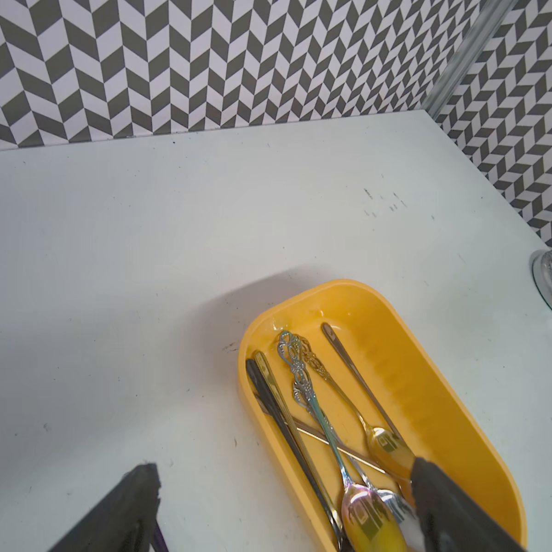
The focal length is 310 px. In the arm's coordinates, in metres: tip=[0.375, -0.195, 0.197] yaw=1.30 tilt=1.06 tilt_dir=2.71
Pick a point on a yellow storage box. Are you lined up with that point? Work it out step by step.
Yellow storage box: pixel (422, 382)
Going straight down, the gripper lands at: (207, 493)
Offset right in the picture: about 0.186 m
Offset up in the picture: about 0.085 m
Picture right, in the arm's axes = (cos(yaw), sin(yaw)) = (cos(1.30), sin(1.30)) = (0.267, 0.964)
Picture up, in the arm's axes = (-sin(yaw), cos(yaw)) = (-0.964, 0.267)
Move = offset right * picture right + offset up * picture up = 0.186 * (0.267, 0.964) + 0.085 * (-0.964, 0.267) = (-0.032, 0.202) m
Goal = tip + move = (0.375, -0.195) + (-0.032, 0.202) = (0.343, 0.007) m
Distance to move = sqrt((-0.032)^2 + 0.202^2) = 0.205 m
Lined up (within 0.02 m)? 0.205 >= 0.02, so no
